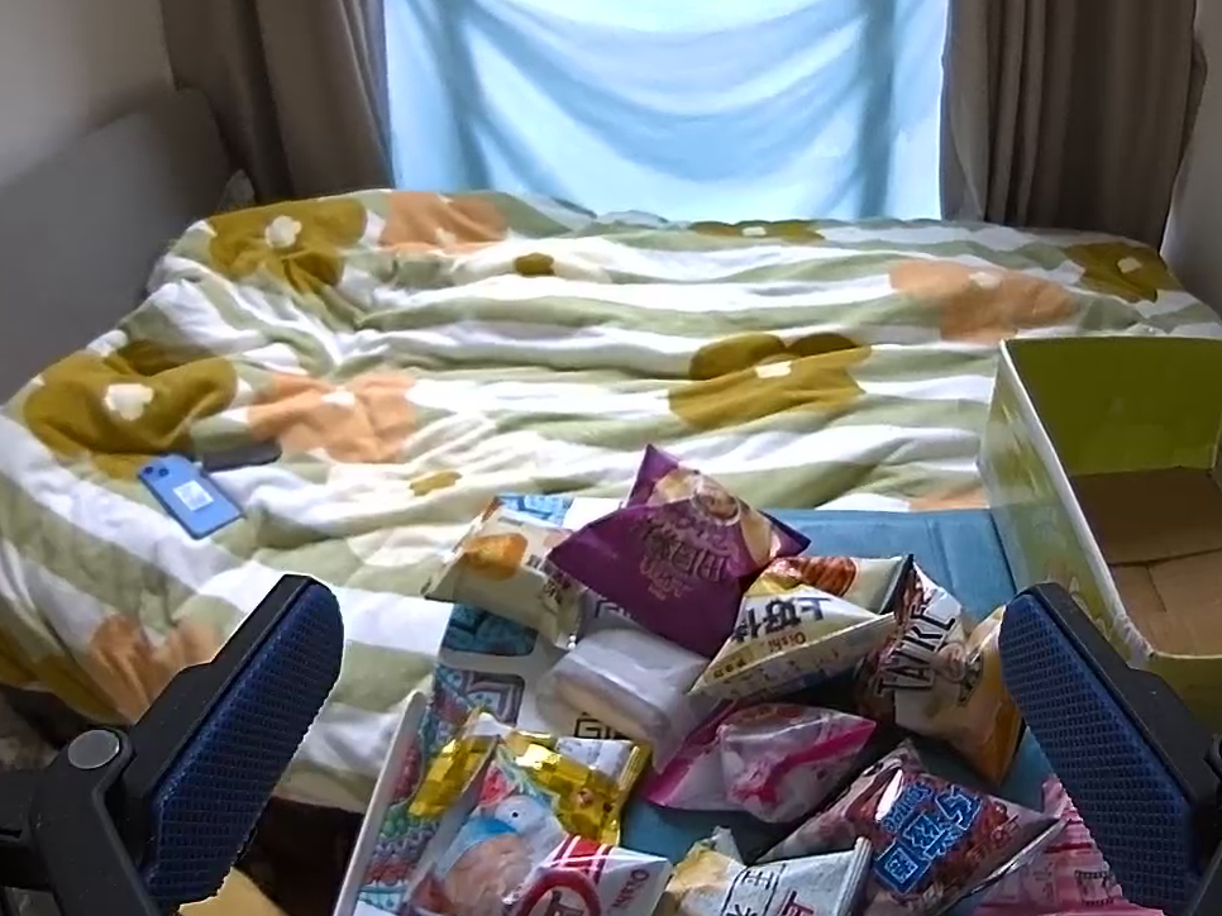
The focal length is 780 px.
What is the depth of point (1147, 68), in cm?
131.5
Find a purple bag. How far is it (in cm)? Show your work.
Location: (672, 557)
Endpoints: (632, 617), (720, 485)
Size in pixels = sqrt((720 - 632)^2 + (617 - 485)^2) = 159 px
Real size ≈ 10.1 cm
Distance from the camera = focal length * real size / size in pixels = 780 * 10.1 / 159 = 49.5 cm
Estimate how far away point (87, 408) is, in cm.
81.2
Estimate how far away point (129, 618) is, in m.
0.696
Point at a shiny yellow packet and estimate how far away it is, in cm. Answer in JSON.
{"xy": [587, 773], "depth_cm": 37.5}
